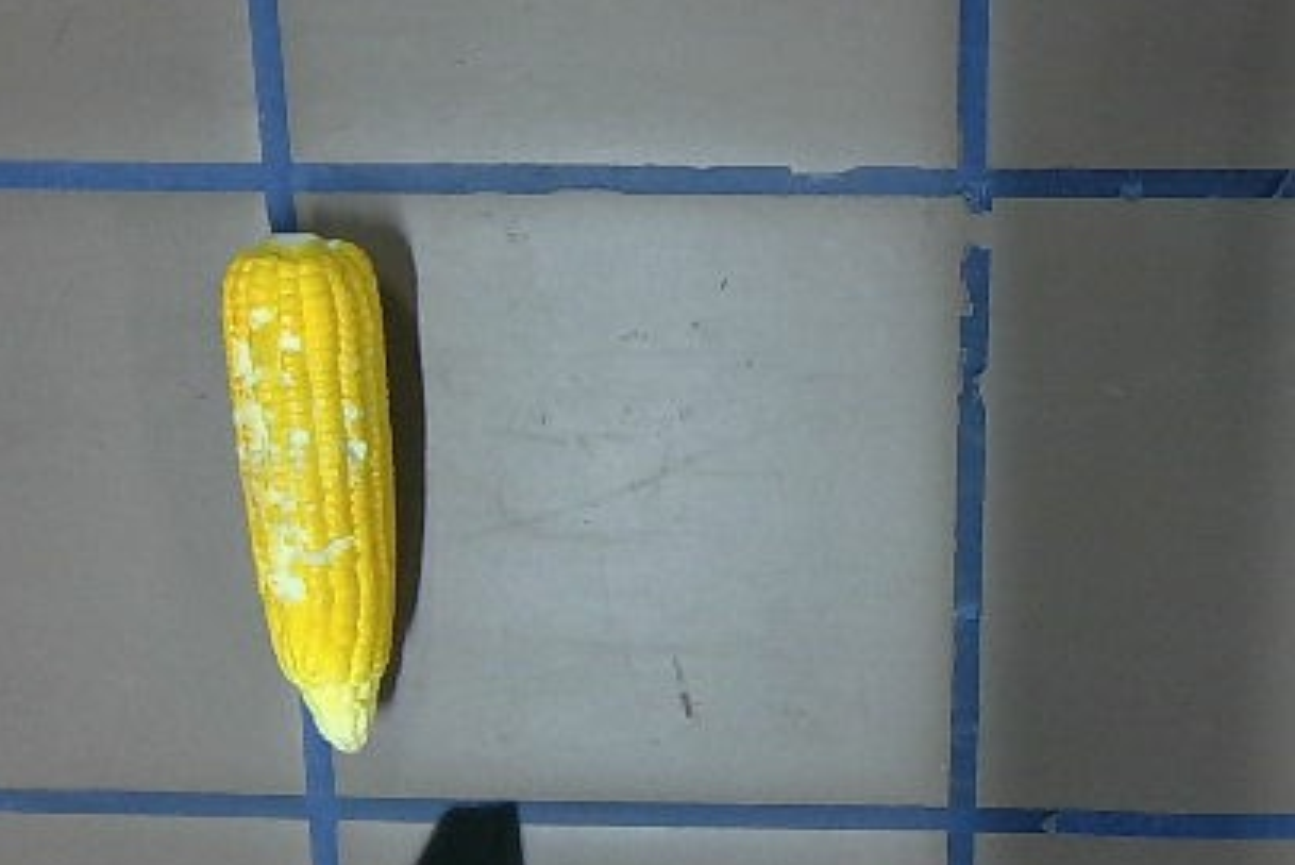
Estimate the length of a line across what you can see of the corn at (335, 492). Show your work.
Real span: about 4.5 cm
Opposite edges: (243, 499), (389, 488)
Span in the image = sqrt((389 - 243)^2 + (499 - 488)^2) = 146 px
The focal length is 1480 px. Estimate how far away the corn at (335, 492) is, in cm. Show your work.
Depth = focal length * real span / span in the image = 1480 * 4.5 / 146 = 45.6 cm
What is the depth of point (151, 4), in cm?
49.0
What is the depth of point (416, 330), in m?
0.512
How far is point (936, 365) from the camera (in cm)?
51.0
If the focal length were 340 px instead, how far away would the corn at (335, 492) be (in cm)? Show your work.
Depth = focal length * real span / span in the image = 340 * 4.5 / 146 = 10.5 cm
